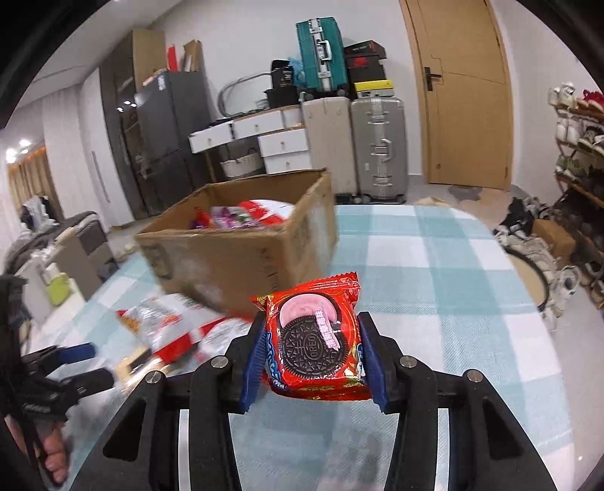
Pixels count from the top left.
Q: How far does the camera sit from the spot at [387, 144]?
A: Approx. 4.8 ft
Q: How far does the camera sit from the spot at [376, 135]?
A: Approx. 4.7 ft
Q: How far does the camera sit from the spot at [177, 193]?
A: Approx. 7.0 ft
